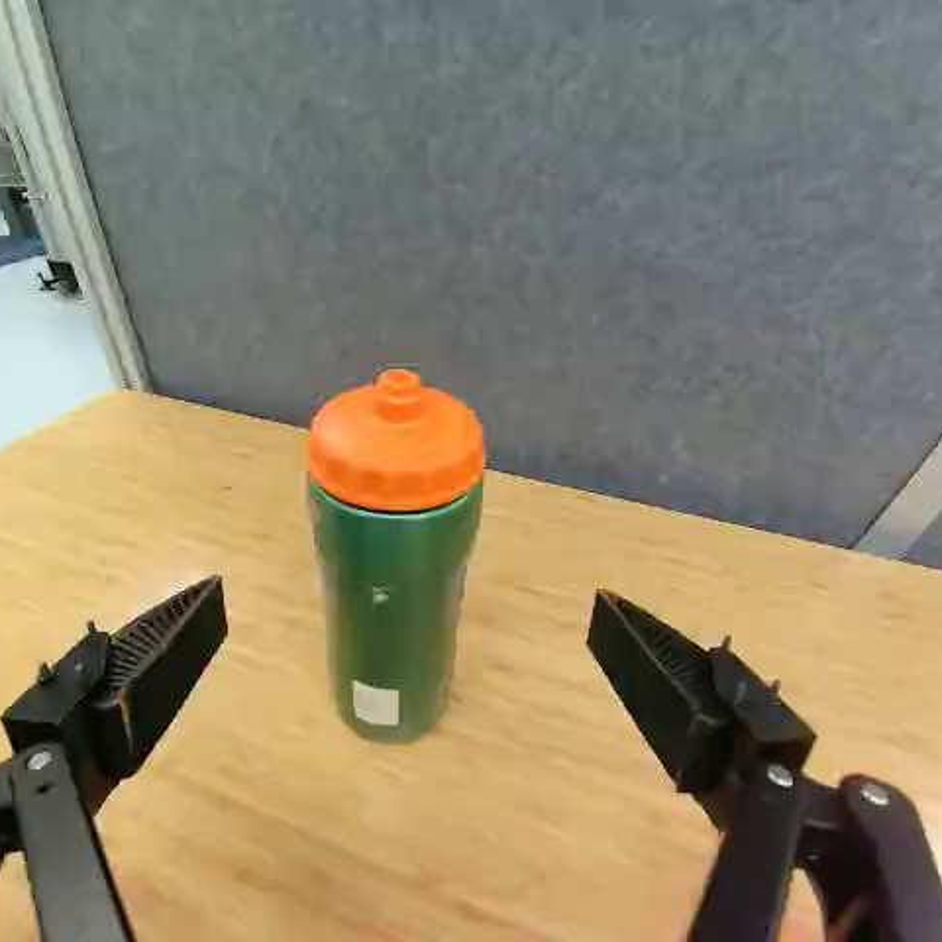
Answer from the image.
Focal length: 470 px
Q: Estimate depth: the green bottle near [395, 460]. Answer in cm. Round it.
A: 16 cm
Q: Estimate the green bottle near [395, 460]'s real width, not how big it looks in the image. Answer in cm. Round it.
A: 6 cm
